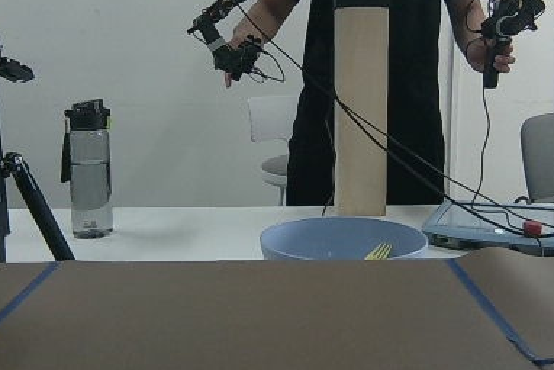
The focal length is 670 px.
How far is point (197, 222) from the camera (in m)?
1.241
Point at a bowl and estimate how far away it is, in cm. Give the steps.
Position in the image: (322, 237)
Edges: (260, 237), (425, 237)
Apparent span = 425 − 260 = 165 px
Actual span ≈ 19.7 cm
Depth = focal length × actual span / apparent span = 670 × 19.7 / 165 = 80.0 cm
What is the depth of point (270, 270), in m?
0.659
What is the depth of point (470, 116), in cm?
260.5
